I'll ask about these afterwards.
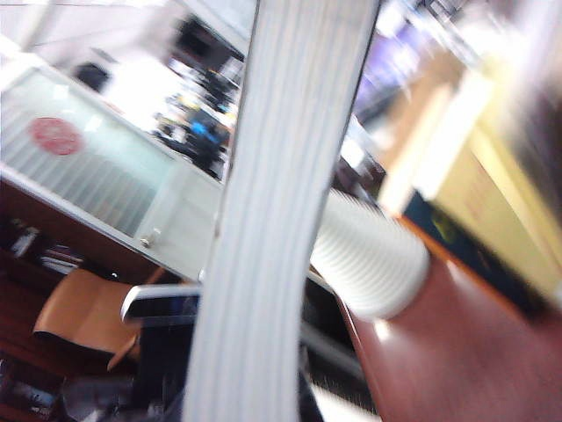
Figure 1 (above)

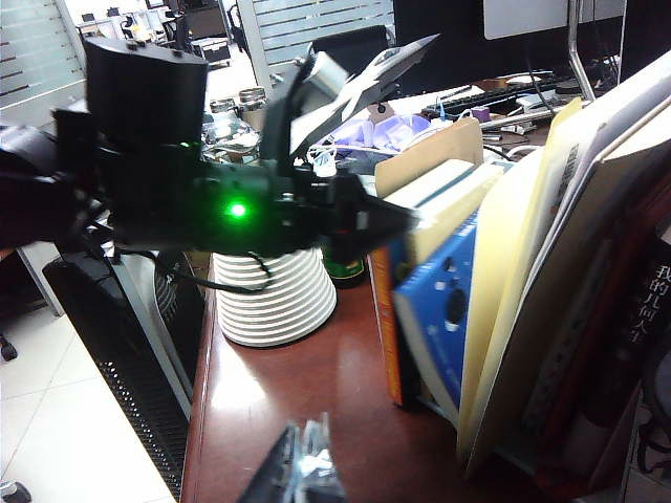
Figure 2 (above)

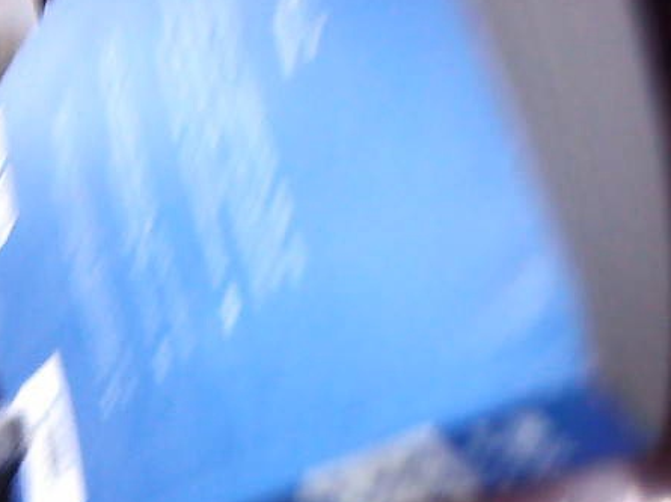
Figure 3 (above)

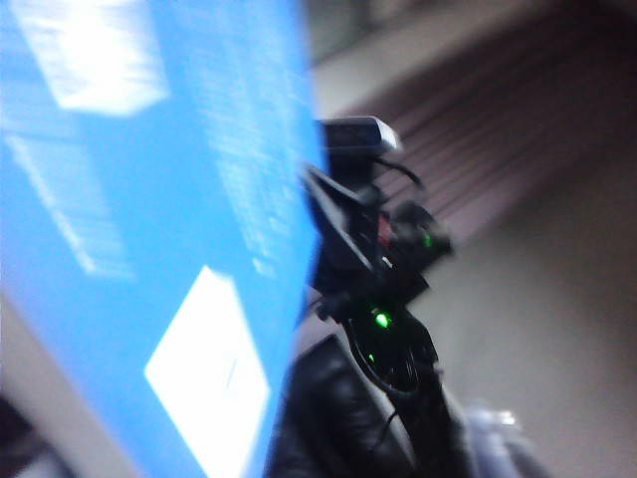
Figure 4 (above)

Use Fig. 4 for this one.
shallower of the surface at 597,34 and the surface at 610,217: The surface at 610,217
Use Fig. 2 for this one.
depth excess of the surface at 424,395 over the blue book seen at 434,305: 0.15 meters
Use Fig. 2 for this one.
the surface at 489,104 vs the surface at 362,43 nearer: The surface at 489,104
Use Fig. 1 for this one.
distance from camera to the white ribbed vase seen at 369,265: 0.59 meters
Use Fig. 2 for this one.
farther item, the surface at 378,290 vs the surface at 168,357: The surface at 168,357
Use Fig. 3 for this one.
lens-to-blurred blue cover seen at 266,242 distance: 0.16 meters
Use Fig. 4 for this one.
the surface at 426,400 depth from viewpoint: 0.42 meters
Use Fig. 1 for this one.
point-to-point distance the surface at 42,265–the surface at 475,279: 2.82 meters
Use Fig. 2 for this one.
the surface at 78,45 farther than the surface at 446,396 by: 2.01 meters
